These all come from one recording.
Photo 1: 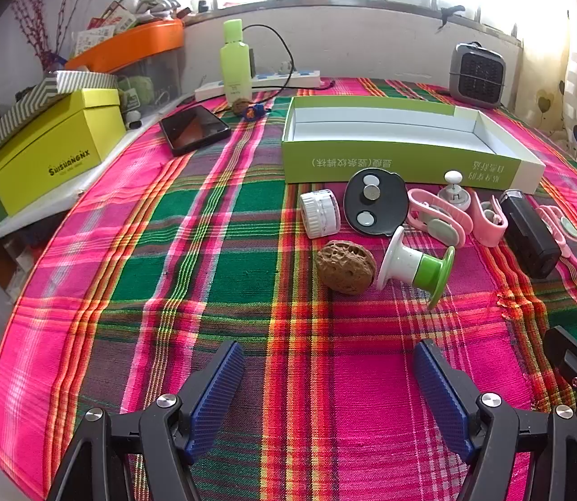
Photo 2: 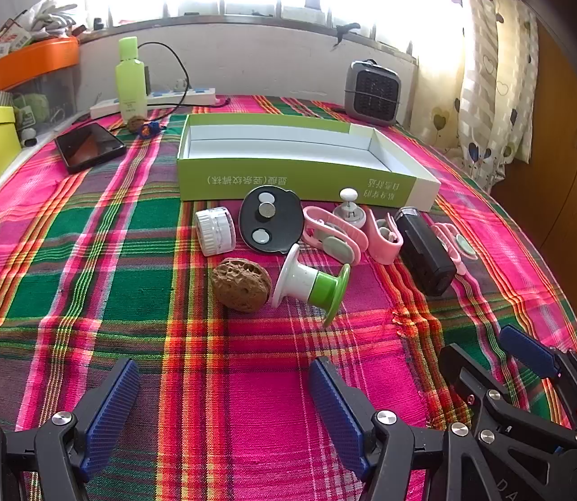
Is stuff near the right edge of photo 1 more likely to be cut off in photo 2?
no
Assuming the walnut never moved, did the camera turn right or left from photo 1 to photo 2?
right
